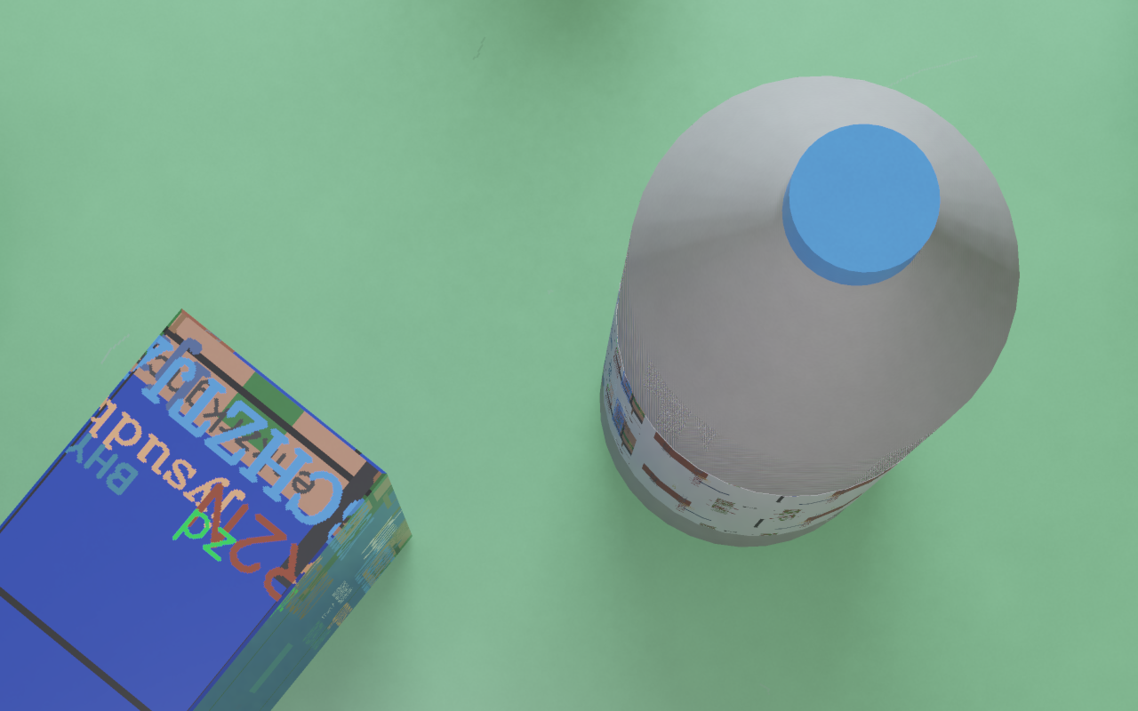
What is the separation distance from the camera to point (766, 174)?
0.623m

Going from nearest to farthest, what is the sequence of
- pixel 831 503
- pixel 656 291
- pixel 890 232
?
pixel 890 232
pixel 656 291
pixel 831 503

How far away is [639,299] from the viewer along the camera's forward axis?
2.169 feet

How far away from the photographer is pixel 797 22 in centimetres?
91.3

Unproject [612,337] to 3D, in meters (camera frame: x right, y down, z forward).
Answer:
(0.011, -0.005, 0.776)

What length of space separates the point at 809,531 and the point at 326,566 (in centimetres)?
19.7

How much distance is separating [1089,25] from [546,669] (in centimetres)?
25.9

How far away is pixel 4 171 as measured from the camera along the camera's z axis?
90.2cm

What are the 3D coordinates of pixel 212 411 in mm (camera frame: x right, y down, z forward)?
(-86, 13, 713)

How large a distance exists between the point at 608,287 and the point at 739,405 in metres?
0.253

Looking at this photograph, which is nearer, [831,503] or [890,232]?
[890,232]

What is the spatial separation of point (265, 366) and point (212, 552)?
19.2 cm

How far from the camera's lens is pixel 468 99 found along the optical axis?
0.908 meters

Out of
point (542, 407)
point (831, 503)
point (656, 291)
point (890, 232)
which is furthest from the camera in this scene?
point (542, 407)

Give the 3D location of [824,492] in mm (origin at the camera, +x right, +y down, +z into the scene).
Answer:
(63, 34, 735)

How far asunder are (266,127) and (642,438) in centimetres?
19.4

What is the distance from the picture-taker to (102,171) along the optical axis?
0.903 meters

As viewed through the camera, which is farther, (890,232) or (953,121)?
(953,121)

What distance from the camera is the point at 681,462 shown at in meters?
0.748

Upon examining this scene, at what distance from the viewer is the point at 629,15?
2.995 feet

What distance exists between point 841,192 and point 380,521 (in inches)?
9.00

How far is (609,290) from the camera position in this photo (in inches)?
35.44
